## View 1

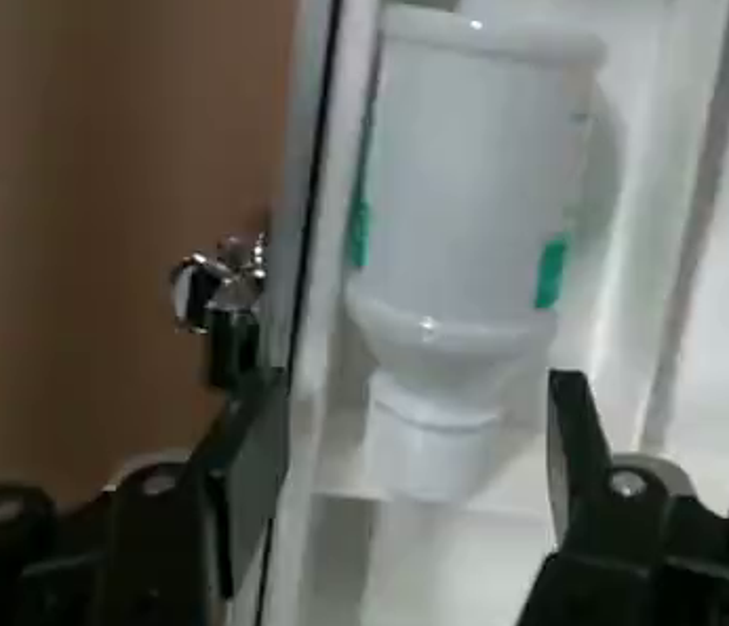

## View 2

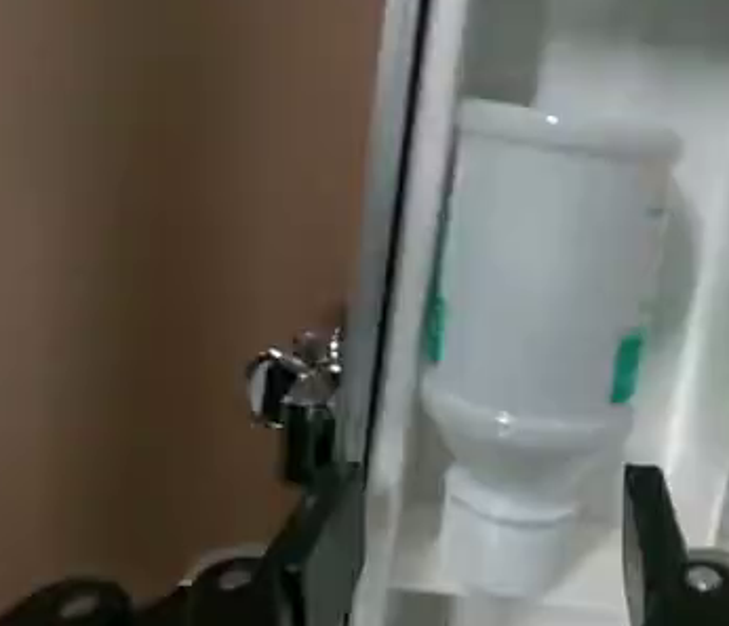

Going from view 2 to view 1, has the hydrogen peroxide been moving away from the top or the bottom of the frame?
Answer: The bottom
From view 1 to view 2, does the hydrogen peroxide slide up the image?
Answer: No
